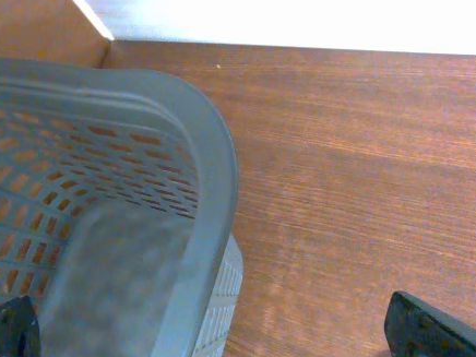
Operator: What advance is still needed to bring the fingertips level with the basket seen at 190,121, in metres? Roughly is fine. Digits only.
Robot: 0.10
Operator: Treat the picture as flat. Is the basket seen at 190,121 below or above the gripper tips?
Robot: above
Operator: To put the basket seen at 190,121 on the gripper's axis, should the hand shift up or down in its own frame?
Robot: up
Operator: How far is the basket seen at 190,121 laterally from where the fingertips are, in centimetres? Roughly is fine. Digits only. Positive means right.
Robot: -1
